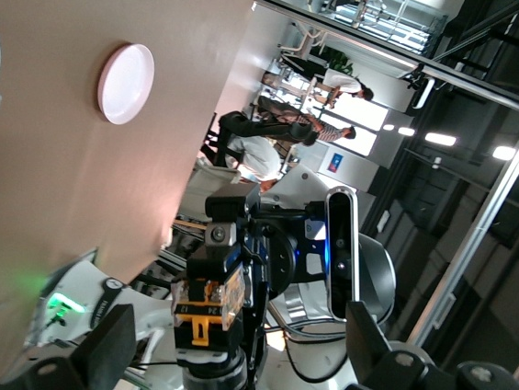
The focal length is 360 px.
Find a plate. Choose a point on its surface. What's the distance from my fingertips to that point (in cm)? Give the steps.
Where the fingertips would meet: at (243, 308), depth ~ 16.4 cm
Plate: at (127, 77), depth ~ 79.5 cm
Forward = object depth - fingertip depth = 79.5 - 16.4 = 63.1 cm
Right of the fingertips ~ -30.0 cm
Down from the fingertips ~ -27.6 cm
Straight-line distance = sqrt(forward**2 + right**2 + down**2) = sqrt(63.1**2 + (-30.0)**2 + (-27.6)**2) = 75.1 cm
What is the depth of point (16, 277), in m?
0.735
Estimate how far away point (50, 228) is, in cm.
77.8
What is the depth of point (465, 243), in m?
1.274
